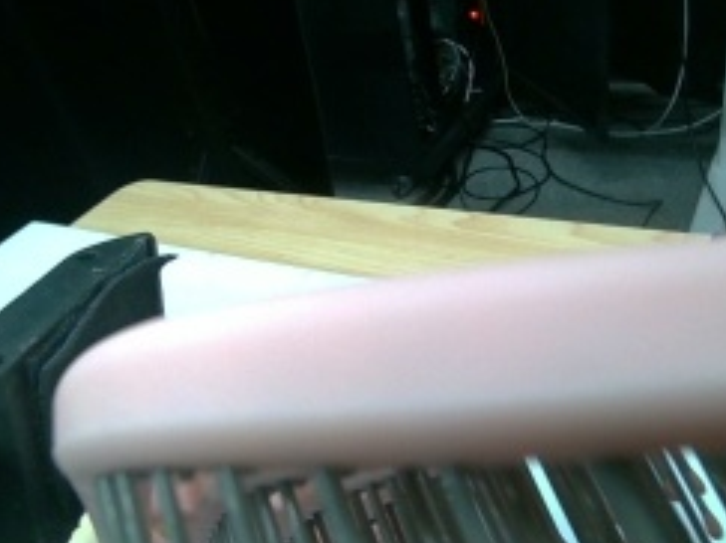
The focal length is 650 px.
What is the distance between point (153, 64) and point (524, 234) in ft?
3.982

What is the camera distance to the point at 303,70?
1.307 meters

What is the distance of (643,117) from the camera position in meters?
1.615

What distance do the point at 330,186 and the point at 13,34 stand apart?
2.227 feet

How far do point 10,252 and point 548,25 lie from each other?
4.613 feet

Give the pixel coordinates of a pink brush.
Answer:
(581, 341)

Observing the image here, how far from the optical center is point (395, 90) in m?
1.397

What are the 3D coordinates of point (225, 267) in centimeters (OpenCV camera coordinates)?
(-8.4, -0.3, 40.0)

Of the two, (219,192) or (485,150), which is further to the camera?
(485,150)

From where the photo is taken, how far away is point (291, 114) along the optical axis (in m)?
1.396

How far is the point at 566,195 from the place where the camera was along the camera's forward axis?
1.522 m

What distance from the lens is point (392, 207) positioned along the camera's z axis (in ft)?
1.444

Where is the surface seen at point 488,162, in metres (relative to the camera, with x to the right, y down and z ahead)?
(0.332, -0.289, 1.705)

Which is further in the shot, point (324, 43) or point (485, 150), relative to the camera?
point (485, 150)

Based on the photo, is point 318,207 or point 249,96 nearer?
point 318,207

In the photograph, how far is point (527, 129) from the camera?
1.796m

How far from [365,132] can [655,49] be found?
26.36 inches

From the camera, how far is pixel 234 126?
141.6cm
